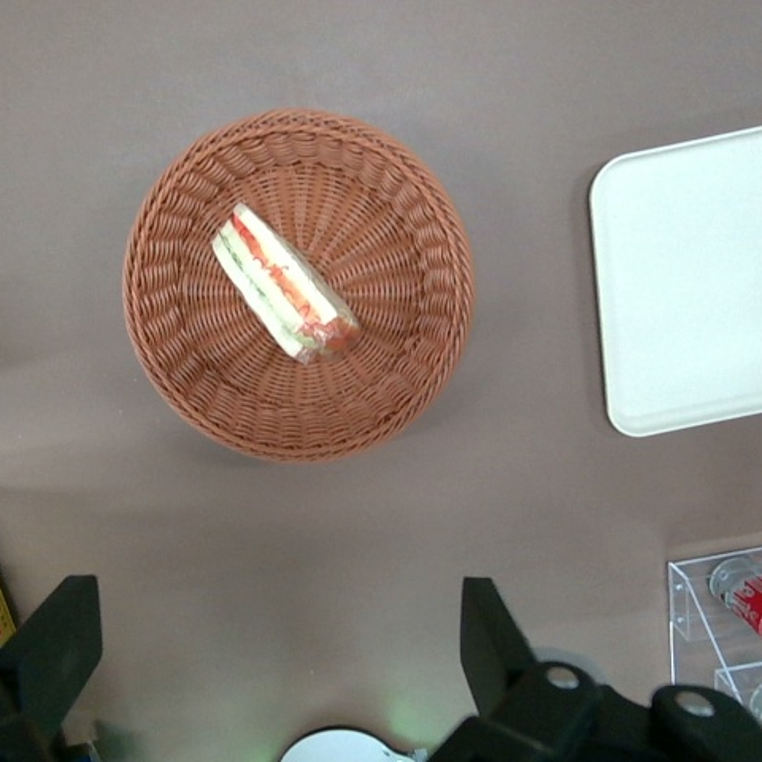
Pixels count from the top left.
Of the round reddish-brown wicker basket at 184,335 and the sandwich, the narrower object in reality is the sandwich.
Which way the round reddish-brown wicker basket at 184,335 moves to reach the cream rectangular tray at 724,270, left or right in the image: right.
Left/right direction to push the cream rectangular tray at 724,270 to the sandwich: left.
